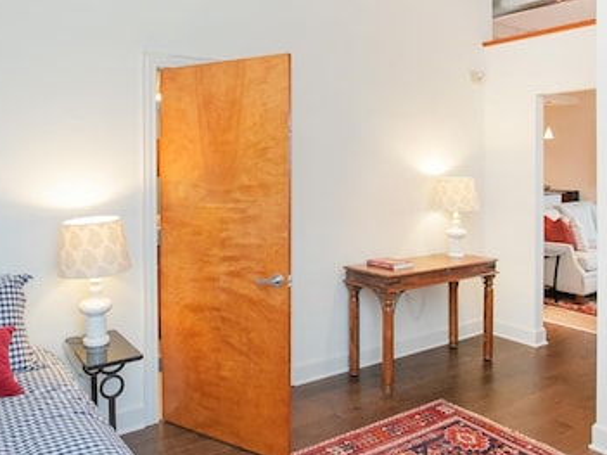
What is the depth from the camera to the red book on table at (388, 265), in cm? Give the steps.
Edge pixels: (365, 262), (412, 265)
Actual size parallel to the image plane ≈ 33.1 cm
Size in the image = √((412 − 365)² + (265 − 262)²) = 47 px
Focal length ≈ 570 px
Distance = focal length × actual size ÷ size in the image = 570 × 33.1 ÷ 47 = 401.4 cm
